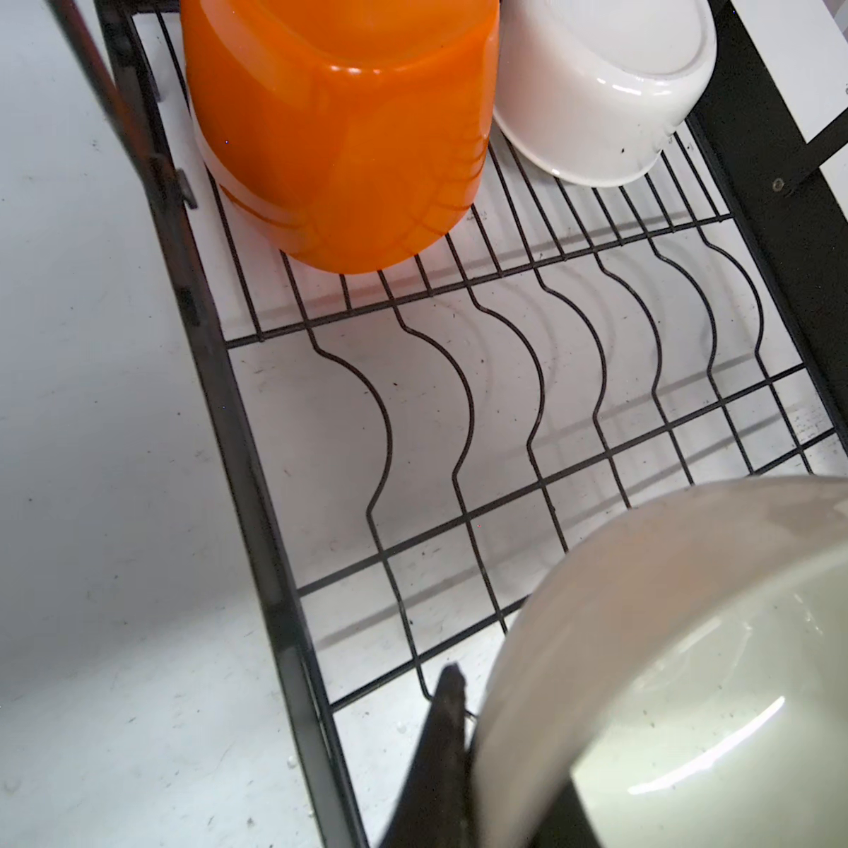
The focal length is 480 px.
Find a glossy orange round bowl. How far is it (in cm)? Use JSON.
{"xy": [342, 95], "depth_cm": 13.5}
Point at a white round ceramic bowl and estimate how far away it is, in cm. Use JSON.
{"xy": [606, 66], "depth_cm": 19.7}
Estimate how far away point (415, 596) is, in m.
0.193
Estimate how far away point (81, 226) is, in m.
0.197
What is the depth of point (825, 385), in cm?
25.6
